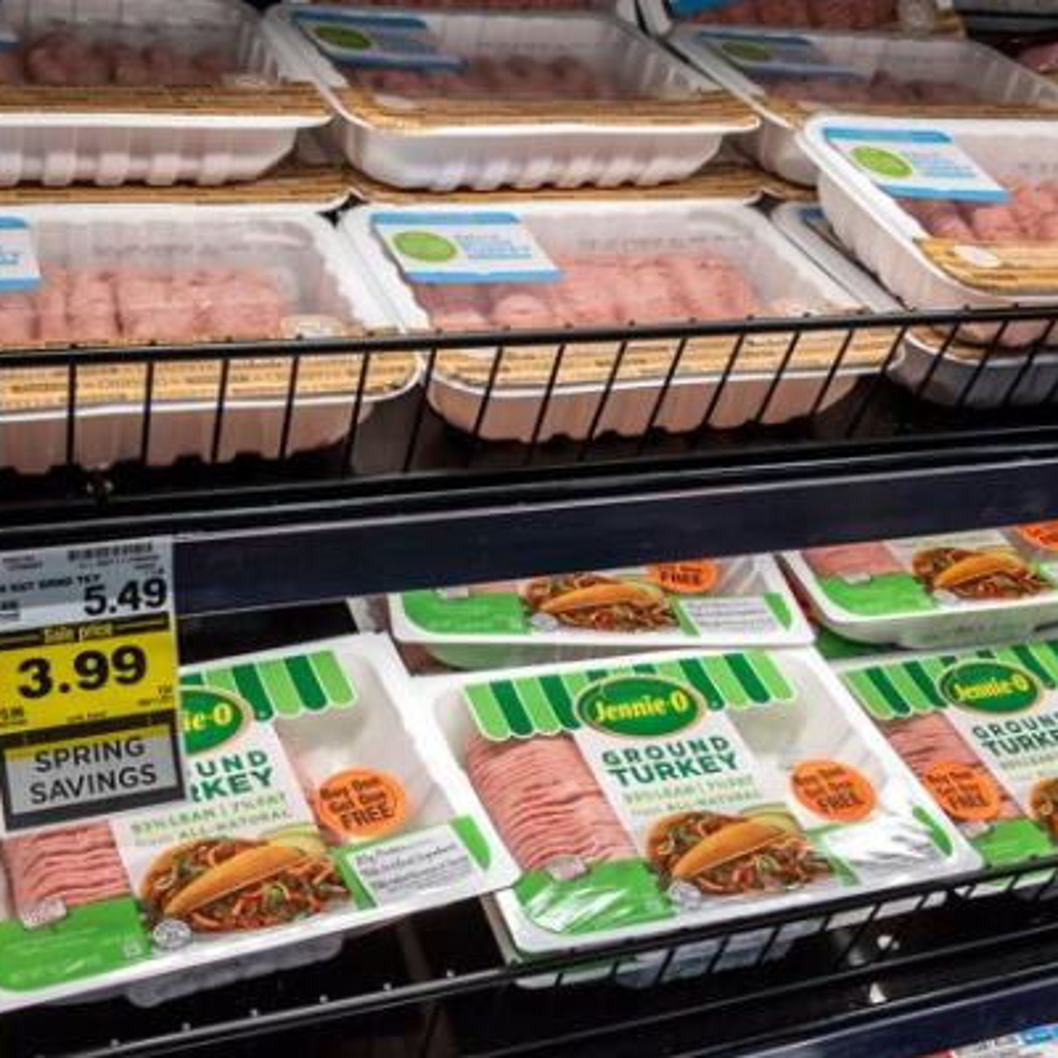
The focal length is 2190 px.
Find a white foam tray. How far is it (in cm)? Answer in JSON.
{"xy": [120, 424], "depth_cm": 74.3}
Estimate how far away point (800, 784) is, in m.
1.00
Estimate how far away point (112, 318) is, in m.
0.83
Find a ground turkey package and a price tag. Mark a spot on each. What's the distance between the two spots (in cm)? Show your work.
Ground turkey package: at (220, 853), depth ≈ 88.4 cm
Price tag: at (80, 681), depth ≈ 73.4 cm
Gap in the image plane ≈ 8.3 cm
Depth gap = 88.4 - 73.4 = 15.0 cm
Distance = sqrt(gap in the image plane^2 + depth gap^2) = sqrt(8.3^2 + 15.0^2) = 17.1 cm
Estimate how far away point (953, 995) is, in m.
0.95
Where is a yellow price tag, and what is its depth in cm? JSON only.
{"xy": [80, 673], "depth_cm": 73.3}
